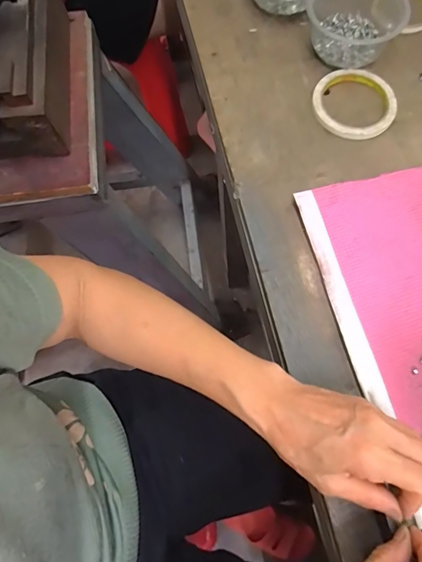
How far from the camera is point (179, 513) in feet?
1.667

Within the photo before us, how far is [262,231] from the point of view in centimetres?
42.3

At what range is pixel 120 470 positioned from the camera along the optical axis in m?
0.434

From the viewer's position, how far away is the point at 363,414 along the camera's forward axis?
11.60 inches

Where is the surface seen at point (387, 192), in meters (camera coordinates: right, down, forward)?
(0.189, -0.095, 0.415)

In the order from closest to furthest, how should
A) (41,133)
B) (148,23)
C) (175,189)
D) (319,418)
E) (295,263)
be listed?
(319,418) < (295,263) < (41,133) < (148,23) < (175,189)

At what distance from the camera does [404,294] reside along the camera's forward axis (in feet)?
1.262

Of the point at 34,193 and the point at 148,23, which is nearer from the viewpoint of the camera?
the point at 34,193

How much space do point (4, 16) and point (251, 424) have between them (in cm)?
49.0

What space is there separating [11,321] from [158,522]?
0.340 meters

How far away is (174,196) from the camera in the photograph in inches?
45.33

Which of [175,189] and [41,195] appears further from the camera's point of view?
[175,189]

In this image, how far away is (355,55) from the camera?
46.8cm

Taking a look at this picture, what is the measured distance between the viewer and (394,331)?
0.375 metres

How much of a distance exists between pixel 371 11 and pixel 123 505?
2.163 feet

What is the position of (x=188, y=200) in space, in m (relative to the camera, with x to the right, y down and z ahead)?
(-0.056, -0.209, 1.038)

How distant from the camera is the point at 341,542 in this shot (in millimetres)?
340

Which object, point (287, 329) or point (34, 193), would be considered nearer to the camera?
point (287, 329)

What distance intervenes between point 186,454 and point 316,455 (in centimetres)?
26.9

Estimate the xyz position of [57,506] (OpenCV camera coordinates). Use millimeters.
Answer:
(-107, 157, 301)

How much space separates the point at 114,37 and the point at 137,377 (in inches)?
27.40

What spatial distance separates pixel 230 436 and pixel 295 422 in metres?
0.249

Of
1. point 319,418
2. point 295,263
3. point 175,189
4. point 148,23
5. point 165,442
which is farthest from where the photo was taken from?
point 175,189
